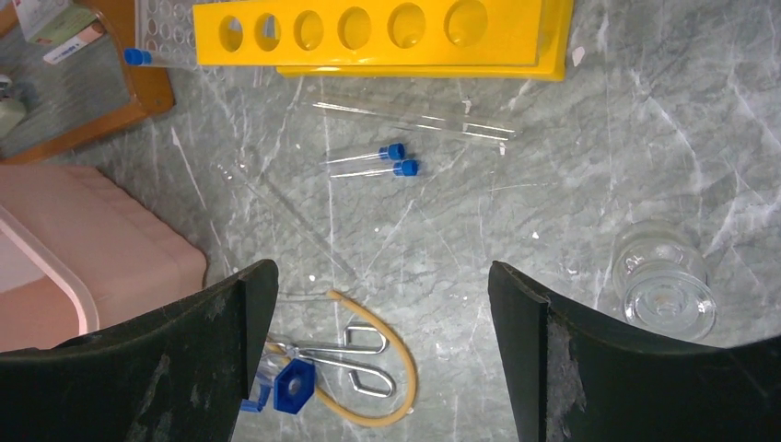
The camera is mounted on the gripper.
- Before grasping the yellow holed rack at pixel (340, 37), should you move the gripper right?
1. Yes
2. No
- 2.
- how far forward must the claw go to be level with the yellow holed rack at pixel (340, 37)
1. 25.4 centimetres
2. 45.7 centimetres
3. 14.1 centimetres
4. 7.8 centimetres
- 3.
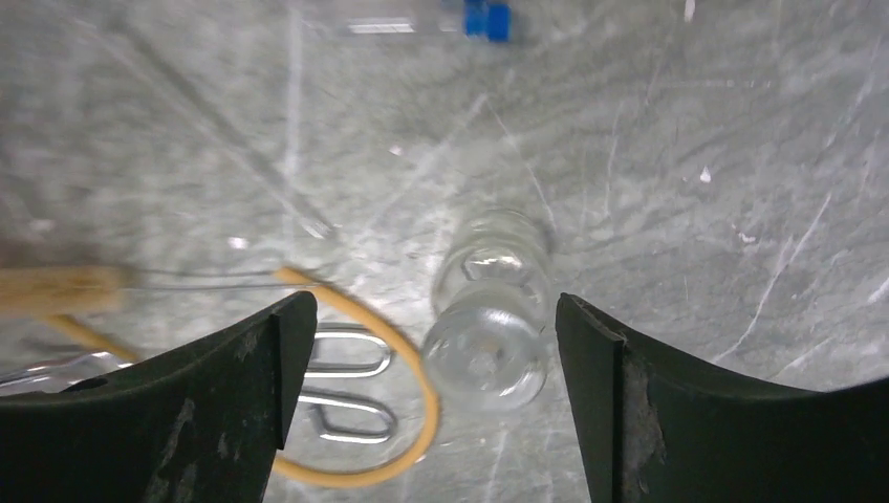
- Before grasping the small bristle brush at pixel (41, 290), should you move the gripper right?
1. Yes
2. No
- 2.
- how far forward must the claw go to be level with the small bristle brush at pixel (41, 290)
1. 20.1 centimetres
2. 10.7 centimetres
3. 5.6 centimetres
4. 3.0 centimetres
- 3.
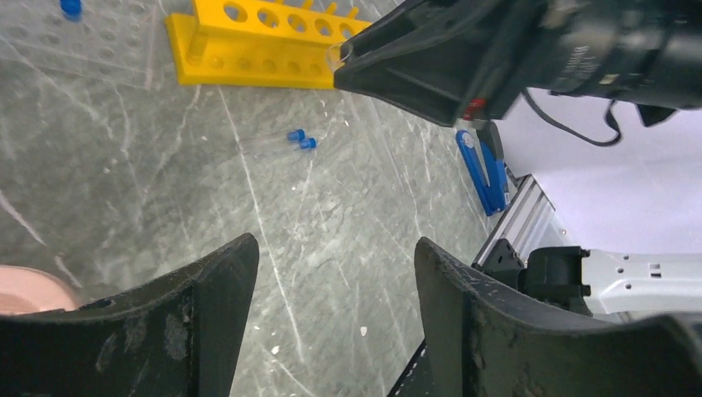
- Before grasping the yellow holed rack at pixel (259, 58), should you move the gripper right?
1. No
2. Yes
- 1.
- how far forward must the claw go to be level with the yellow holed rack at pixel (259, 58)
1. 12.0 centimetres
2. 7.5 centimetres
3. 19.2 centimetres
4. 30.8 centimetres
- 4.
